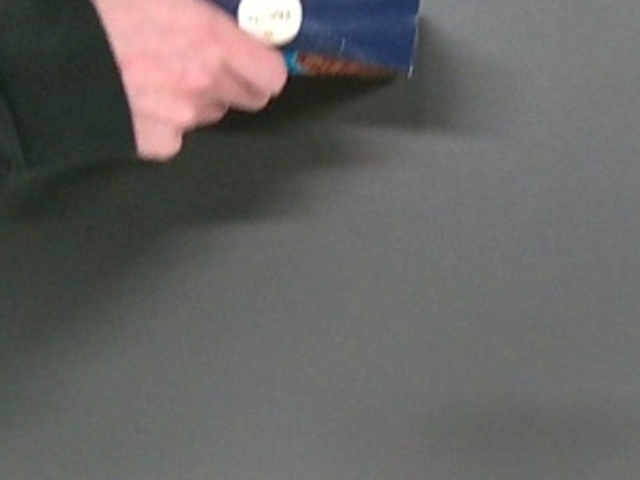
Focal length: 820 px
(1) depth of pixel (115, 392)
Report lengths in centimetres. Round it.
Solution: Pixel (115, 392) is at a depth of 57 cm.
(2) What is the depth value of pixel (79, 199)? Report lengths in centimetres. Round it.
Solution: Along the camera's viewing axis, pixel (79, 199) is 55 cm out.
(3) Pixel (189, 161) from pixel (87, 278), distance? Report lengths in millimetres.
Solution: In the real scene, pixel (189, 161) and pixel (87, 278) are separated by 107 mm, point to point.
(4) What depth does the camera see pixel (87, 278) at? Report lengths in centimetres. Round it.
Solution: The distance between the lens and pixel (87, 278) is 56 cm.
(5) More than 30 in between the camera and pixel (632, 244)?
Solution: no
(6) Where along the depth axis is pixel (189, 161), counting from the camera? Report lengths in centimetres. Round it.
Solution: From the lens, pixel (189, 161) is about 53 cm away.
